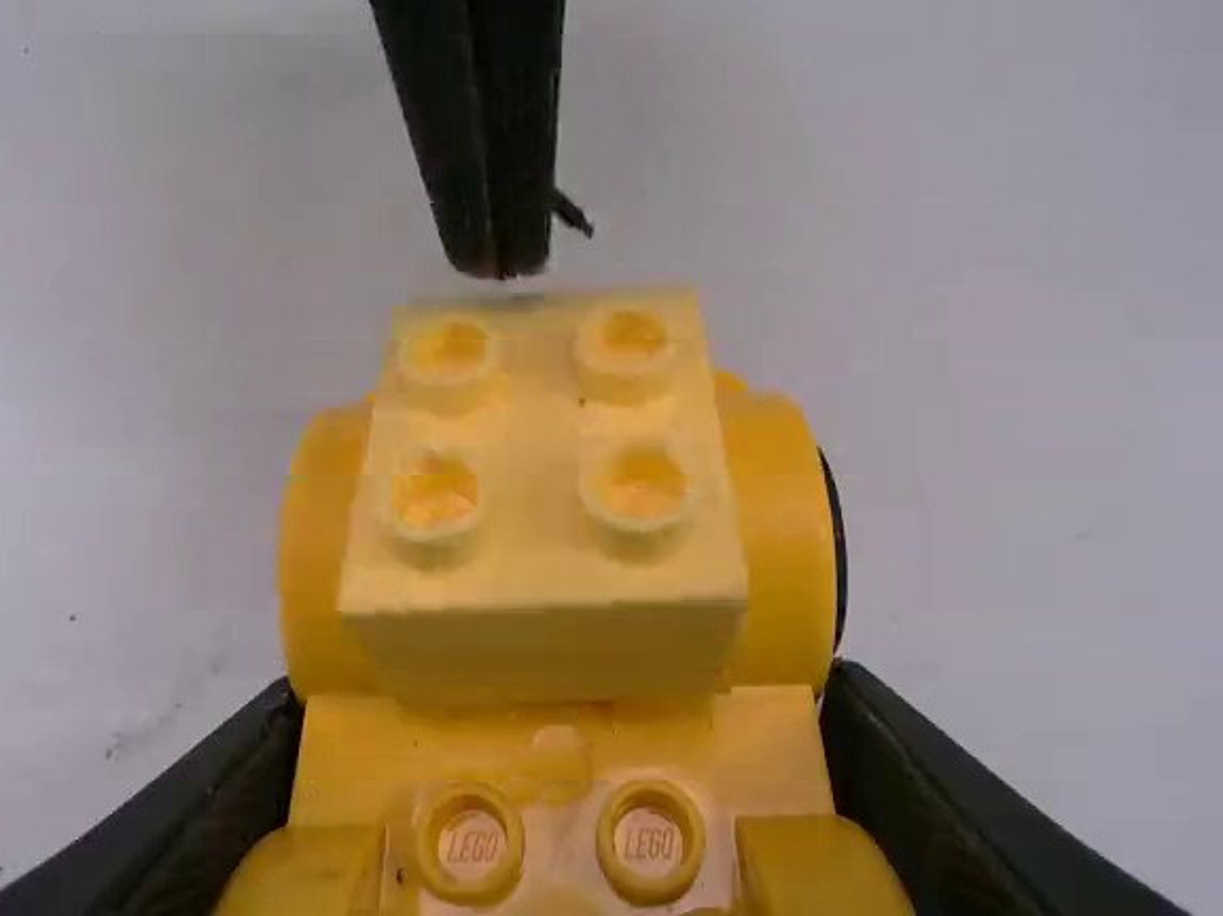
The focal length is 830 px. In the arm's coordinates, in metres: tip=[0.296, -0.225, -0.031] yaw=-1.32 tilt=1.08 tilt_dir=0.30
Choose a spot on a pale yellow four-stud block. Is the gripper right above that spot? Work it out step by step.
Pale yellow four-stud block: pixel (545, 461)
Where the gripper would land: (567, 715)
Offset right in the picture ≈ 0.003 m
Offset up in the picture ≈ 0.011 m
Picture right, in the arm's axes = (cos(yaw), sin(yaw)) = (cos(-1.32), sin(-1.32)) = (0.248, -0.969)
Picture up, in the arm's axes = (-sin(yaw), cos(yaw)) = (0.969, 0.248)
Move = offset right × picture right + offset up × picture up = 0.003 × (0.248, -0.969) + 0.011 × (0.969, 0.248) = (0.011, 0.000) m
Target = tip + move = (0.296, -0.225) + (0.011, 0.000) = (0.307, -0.225) m
Distance to move = √(0.011² + 0.000²) = 0.011 m
Lined up (within 0.02 m)? 0.011 < 0.02, so yes
